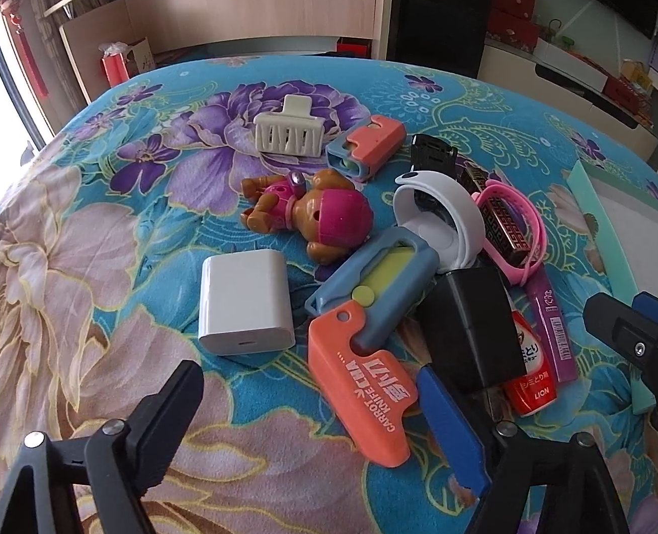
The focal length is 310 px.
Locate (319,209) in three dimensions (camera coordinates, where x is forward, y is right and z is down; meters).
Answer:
(0.150, -0.005, -0.028)

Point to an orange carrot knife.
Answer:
[362, 386]

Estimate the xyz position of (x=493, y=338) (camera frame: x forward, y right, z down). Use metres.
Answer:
(0.110, 0.067, 0.028)

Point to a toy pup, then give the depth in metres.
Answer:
(312, 216), 0.151 metres

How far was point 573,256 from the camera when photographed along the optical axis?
18.5 centimetres

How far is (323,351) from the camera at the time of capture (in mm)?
120

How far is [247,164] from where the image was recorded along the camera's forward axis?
8.55 inches

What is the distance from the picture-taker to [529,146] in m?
0.262

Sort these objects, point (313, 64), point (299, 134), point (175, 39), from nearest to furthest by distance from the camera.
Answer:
point (299, 134) → point (313, 64) → point (175, 39)

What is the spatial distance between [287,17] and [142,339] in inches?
57.14

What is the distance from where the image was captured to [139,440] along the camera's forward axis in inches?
2.41

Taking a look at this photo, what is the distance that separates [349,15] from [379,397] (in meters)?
1.449

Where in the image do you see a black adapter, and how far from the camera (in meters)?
[473,326], 0.112 meters

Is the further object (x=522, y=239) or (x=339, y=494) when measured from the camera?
(x=522, y=239)

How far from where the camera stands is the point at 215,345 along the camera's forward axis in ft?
0.418

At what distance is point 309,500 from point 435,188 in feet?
0.514

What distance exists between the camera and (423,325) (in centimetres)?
14.6

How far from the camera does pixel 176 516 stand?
0.090 metres

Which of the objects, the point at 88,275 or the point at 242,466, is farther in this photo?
the point at 88,275

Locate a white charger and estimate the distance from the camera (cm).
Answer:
(247, 306), 12.7 cm

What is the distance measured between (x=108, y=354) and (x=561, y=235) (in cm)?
32.1

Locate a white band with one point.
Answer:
(443,216)
